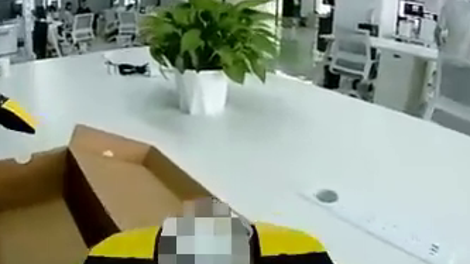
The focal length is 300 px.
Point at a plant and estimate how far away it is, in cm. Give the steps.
Position in the image: (201, 34)
Edges: (143, 30), (277, 44)
Size in pixels = √((277 − 143)² + (44 − 30)²) = 135 px
True size ≈ 35.4 cm
Depth = focal length × true size / size in pixels = 300 × 35.4 / 135 = 78.7 cm
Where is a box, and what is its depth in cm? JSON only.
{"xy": [47, 208], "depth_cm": 40.1}
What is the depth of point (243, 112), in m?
0.834
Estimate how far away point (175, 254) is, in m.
0.090
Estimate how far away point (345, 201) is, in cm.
44.1
